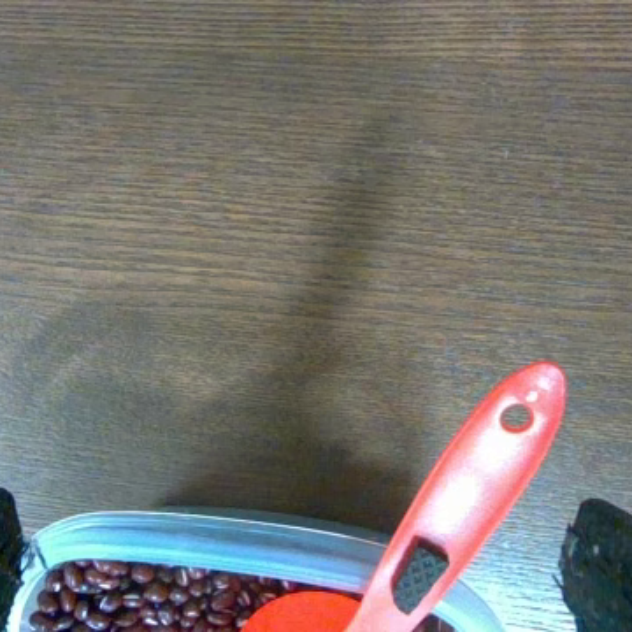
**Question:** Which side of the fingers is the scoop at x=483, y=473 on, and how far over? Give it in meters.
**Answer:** Around 0.042 m right.

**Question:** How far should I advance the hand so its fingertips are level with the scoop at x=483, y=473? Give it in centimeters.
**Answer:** Approximately 3.2 cm.

